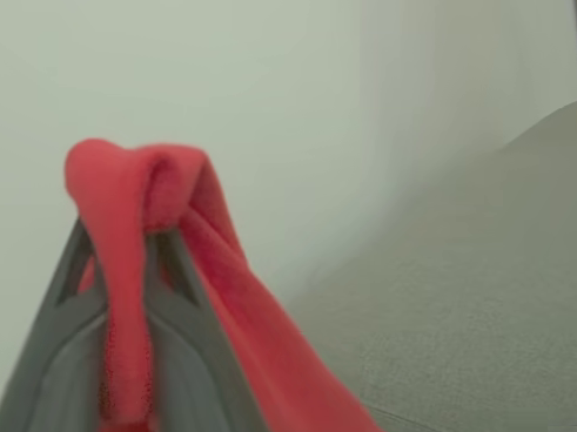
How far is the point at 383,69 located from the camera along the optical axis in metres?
1.093

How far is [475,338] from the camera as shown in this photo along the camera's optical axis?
60.3 centimetres

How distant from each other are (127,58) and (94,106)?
8.9 centimetres

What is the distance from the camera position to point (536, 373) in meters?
0.551

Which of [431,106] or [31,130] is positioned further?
[431,106]

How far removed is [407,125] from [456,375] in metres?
0.676

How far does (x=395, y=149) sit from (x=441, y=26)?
26.6 cm

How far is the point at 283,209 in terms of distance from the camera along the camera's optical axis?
1.049 m

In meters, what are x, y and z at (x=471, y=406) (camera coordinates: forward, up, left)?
(0.549, -0.154, -0.144)

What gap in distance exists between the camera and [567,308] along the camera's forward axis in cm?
61.5

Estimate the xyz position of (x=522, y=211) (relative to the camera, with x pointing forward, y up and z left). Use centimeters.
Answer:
(81.5, 0.9, -28.1)

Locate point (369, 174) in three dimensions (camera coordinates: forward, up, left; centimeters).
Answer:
(119.7, 8.3, -15.1)

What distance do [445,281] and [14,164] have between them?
0.524m

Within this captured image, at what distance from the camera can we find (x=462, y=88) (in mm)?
1255

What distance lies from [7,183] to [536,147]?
82.2 centimetres

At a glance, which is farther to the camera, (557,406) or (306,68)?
(306,68)

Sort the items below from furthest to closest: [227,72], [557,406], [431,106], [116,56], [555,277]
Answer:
[431,106] → [227,72] → [116,56] → [555,277] → [557,406]

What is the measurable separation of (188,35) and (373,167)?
1.613 ft

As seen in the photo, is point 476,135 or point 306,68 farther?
point 476,135

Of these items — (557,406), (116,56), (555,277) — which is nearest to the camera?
(557,406)

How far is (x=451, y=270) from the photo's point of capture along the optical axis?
713 mm

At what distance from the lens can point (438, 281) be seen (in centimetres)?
70.1

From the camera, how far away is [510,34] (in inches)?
54.53
